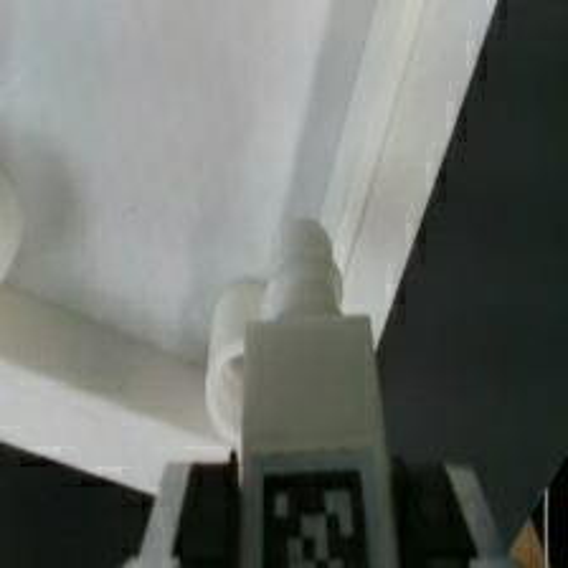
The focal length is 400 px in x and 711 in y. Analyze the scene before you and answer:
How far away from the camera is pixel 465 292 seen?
0.629 ft

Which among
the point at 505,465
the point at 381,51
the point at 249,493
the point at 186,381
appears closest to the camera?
the point at 249,493

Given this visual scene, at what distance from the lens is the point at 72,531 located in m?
0.230

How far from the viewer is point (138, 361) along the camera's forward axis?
181 millimetres

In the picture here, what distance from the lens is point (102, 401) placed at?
166mm

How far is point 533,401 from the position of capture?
21.7 cm

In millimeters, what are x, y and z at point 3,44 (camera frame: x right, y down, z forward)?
(-102, -48, 144)

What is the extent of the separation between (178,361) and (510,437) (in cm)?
18.2

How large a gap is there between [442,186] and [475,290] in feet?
0.127

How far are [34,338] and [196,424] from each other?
0.069 meters

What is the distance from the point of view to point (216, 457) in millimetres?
178

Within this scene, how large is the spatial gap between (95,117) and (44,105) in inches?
0.72

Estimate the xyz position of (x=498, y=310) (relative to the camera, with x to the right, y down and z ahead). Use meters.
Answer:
(0.102, 0.008, 0.196)

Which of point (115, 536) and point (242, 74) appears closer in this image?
point (242, 74)

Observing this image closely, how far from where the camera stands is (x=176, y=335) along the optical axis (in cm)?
18.7

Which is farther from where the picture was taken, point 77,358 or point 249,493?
point 77,358

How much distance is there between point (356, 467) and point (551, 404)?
19.8cm

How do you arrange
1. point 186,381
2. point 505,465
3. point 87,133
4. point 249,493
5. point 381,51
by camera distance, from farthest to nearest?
1. point 505,465
2. point 186,381
3. point 87,133
4. point 381,51
5. point 249,493

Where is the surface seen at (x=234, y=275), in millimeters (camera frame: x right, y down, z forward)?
(-24, -1, 179)

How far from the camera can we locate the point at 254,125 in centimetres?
15.8

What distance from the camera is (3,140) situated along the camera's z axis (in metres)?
0.154

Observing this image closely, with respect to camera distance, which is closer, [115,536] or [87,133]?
[87,133]

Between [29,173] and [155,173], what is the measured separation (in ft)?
0.161
